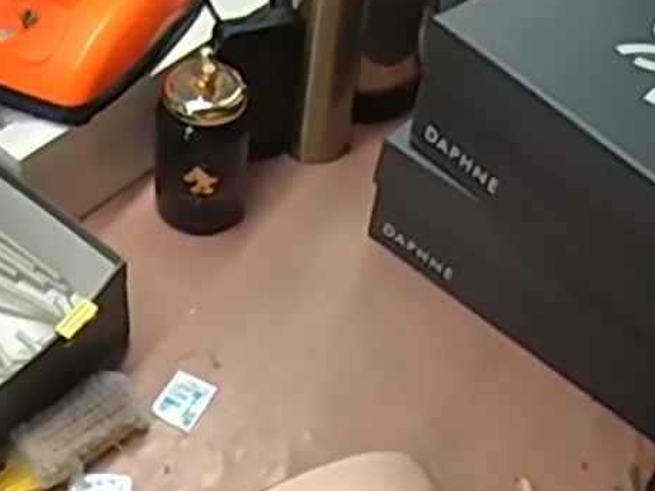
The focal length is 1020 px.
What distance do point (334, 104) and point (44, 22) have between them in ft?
0.918

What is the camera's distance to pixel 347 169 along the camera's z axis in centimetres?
94.2

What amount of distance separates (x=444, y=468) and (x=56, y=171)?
1.268ft

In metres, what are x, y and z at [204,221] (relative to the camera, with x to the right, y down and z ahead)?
(-0.106, -0.020, 0.872)

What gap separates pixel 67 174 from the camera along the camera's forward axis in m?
0.828

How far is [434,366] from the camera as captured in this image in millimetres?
831

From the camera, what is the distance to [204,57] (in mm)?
787

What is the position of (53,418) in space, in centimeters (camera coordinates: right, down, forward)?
(-19.7, 12.5, 71.4)

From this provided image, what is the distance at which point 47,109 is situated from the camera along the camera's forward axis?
79.3 cm

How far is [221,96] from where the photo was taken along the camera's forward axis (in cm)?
80.2

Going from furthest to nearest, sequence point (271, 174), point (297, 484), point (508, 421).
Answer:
point (271, 174)
point (508, 421)
point (297, 484)

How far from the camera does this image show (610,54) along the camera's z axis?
2.365ft

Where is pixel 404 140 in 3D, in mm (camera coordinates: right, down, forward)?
(59, -81, 806)

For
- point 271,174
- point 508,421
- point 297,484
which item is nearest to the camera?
point 297,484

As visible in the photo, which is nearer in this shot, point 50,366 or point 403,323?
point 50,366

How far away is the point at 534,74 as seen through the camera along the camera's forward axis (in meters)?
0.686

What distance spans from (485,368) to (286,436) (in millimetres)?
174

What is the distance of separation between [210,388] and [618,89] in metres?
0.363

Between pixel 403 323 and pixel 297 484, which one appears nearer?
pixel 297 484

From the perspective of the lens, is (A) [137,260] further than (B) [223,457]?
Yes

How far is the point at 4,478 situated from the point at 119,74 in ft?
1.084

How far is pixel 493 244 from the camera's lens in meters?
0.804

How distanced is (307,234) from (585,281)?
0.833ft
